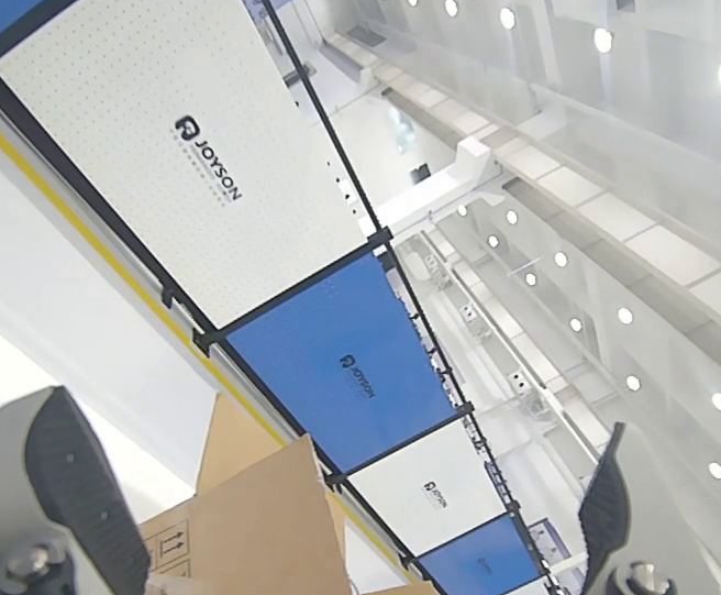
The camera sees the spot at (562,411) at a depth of 10.1 metres.
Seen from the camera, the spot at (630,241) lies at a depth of 9.7 metres.
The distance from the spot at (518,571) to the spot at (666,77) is 7.6 metres.
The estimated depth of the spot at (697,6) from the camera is 7.4 metres.
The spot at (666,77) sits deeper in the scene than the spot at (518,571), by 3.6 metres.
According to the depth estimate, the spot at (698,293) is 8.7 metres from the camera.
